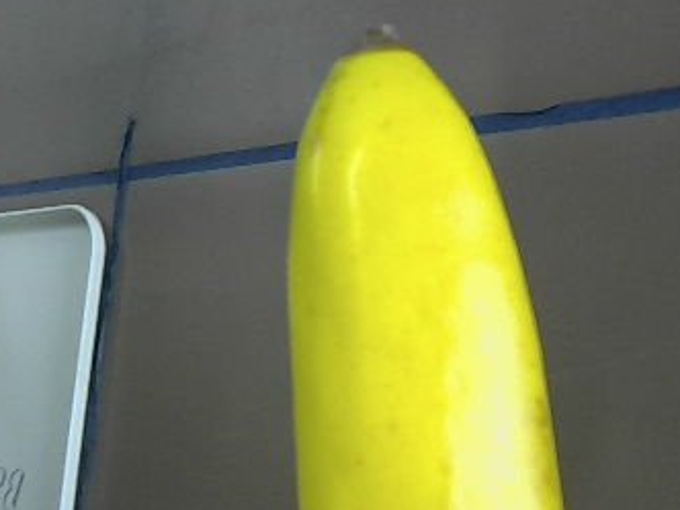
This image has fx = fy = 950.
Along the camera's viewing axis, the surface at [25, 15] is 75.6 centimetres out.
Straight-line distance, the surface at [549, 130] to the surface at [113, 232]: 31.7 centimetres.
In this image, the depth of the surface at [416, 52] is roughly 50.1 centimetres.
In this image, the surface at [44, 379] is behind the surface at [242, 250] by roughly 9.7 centimetres.
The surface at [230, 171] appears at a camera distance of 57.4 centimetres.
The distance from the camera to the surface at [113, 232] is 63.6 centimetres.
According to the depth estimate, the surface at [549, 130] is 44.2 centimetres from the camera.
